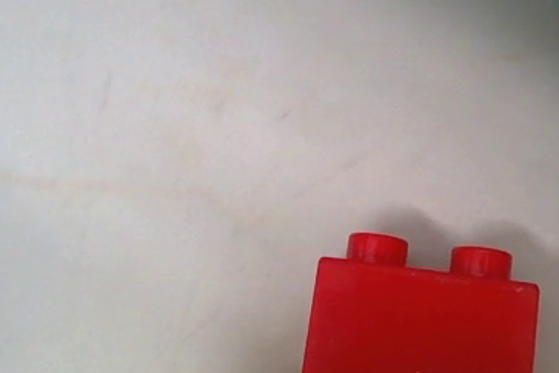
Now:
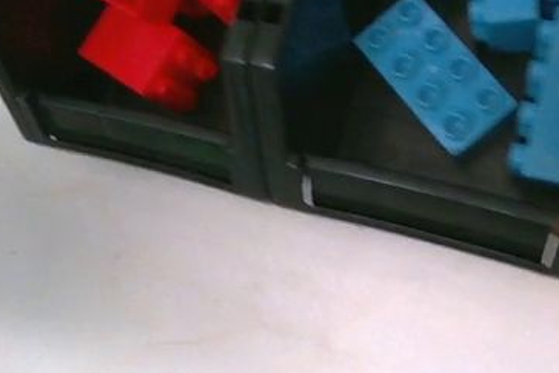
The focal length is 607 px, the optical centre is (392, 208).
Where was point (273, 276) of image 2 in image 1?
[255, 87]
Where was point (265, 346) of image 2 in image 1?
[179, 240]
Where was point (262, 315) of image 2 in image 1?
[197, 166]
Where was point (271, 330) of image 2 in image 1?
[207, 209]
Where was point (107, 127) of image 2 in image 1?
out of view
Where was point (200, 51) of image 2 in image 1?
out of view
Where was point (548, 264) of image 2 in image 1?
out of view
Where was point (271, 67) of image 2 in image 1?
out of view
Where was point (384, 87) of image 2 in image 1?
out of view
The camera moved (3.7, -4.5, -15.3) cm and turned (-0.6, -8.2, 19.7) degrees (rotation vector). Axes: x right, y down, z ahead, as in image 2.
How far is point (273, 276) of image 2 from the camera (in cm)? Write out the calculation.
In image 1: (255, 87)
Lens distortion: small
Corrected for the turn = (255, 87) rotated by (0.6, 8.2, -19.7) degrees = (309, 121)
Disparity in y = 121 − 276 = -155 px
Pixels from centre = 121 − 208 = -87 px
Depth = (focal length × move down − pixels from centre × move ahead) ÷ disparity = (607 × (-4.5) − (-87) × (-15.3)) ÷ (-155) = (-2731.5 − 1331.1) ÷ (-155) = -4062.6 ÷ (-155) = 26.2 cm
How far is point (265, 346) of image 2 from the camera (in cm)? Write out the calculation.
In image 1: (179, 240)
Lens distortion: small
Corrected for the turn = (179, 240) rotated by (0.6, 8.2, -19.7) degrees = (292, 286)
Disparity in y = 286 − 346 = -60 px
Pixels from centre = 286 − 208 = 78 px
Depth = (focal length × move down − pixels from centre × move ahead) ÷ disparity = (607 × (-4.5) − 78 × (-15.3)) ÷ (-60) = (-2731.5 − (-1193.4)) ÷ (-60) = -1538.1 ÷ (-60) = 25.6 cm
